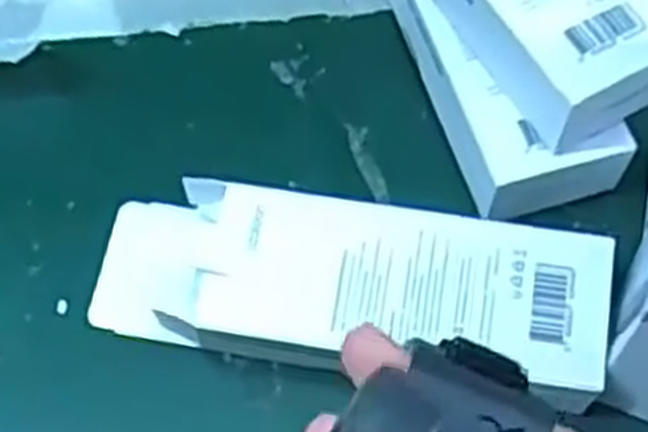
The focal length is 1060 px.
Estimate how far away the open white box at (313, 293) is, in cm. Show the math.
Endpoints: (106, 250), (606, 326)
Real span ≈ 20.8 cm
Span in pixels = √((606 - 106)² + (326 - 250)²) = 506 px
Depth = focal length · real span / span in pixels = 1060 · 20.8 / 506 = 43.6 cm
